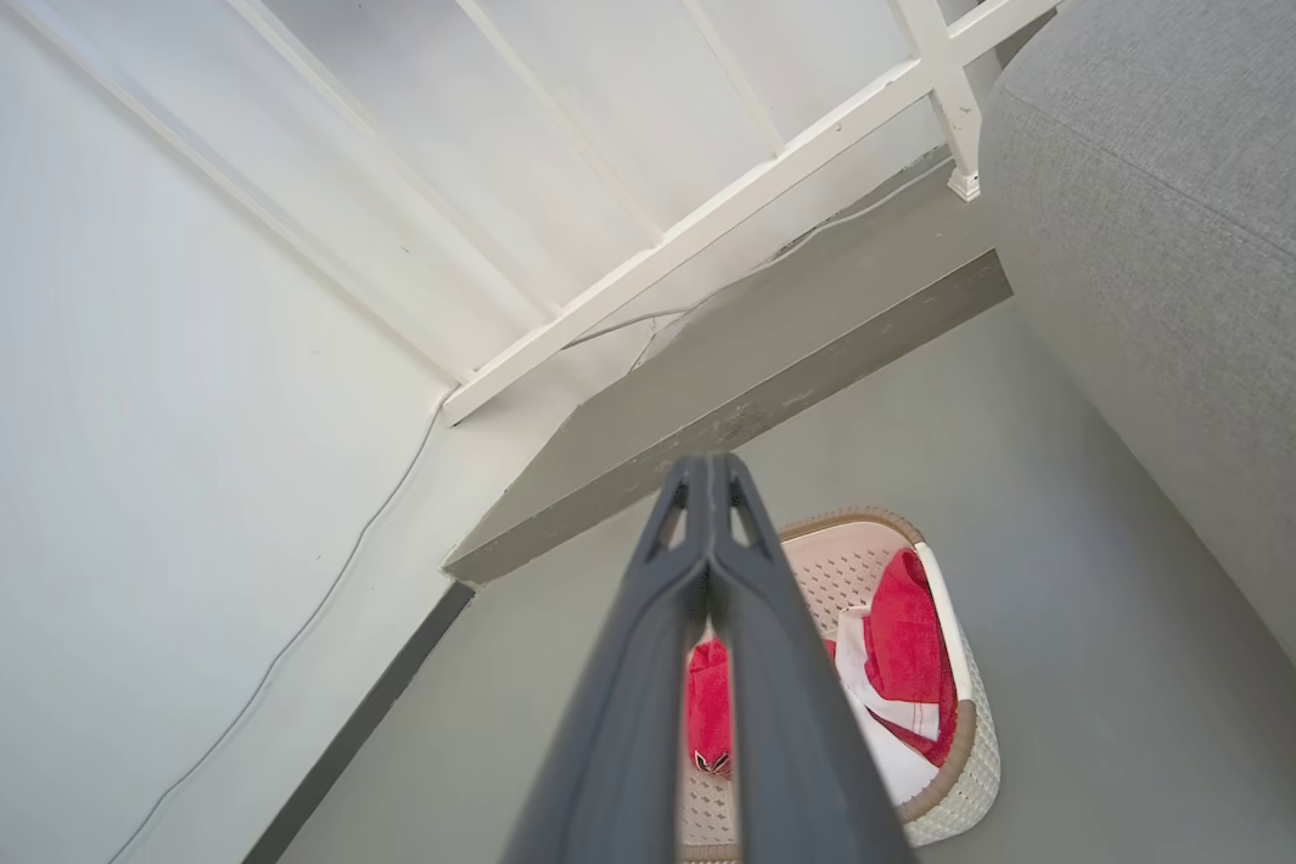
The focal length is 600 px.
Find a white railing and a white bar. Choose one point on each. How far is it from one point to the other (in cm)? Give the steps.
White railing: at (951, 44), depth ≈ 66.1 cm
White bar: at (902, 87), depth ≈ 68.8 cm
Offset in the image plane ≈ 5.8 cm
Depth offset = 68.8 − 66.1 = 2.7 cm
Total distance = √(offset in the image plane² + depth offset²) = √(5.8² + 2.7²) = 6.4 cm
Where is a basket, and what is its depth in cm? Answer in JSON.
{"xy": [842, 545], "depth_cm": 49.2}
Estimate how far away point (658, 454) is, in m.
0.858
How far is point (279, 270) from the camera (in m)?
0.822
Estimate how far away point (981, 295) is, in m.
0.705
